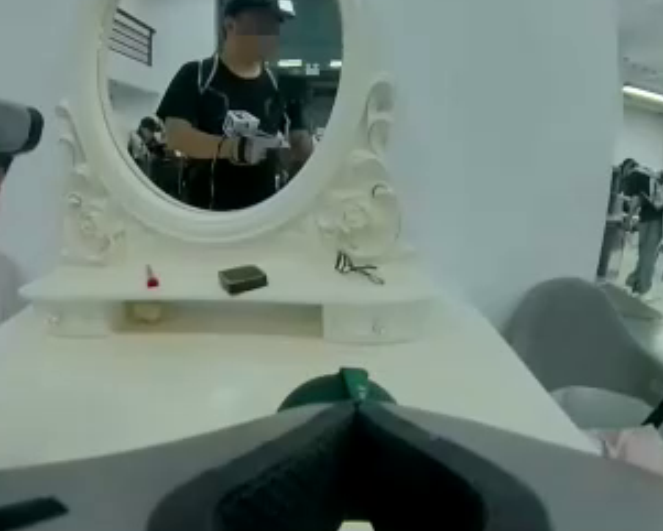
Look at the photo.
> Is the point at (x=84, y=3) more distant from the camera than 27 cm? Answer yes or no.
yes
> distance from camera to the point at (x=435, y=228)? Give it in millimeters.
Approximately 589 mm.
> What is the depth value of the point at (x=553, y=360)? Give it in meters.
It's roughly 0.622 m from the lens.
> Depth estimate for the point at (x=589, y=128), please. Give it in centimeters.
Estimated at 53.8 cm.
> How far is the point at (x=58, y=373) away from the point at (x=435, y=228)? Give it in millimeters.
Looks like 683 mm.
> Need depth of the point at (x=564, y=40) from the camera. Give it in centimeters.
47.5 cm or so.
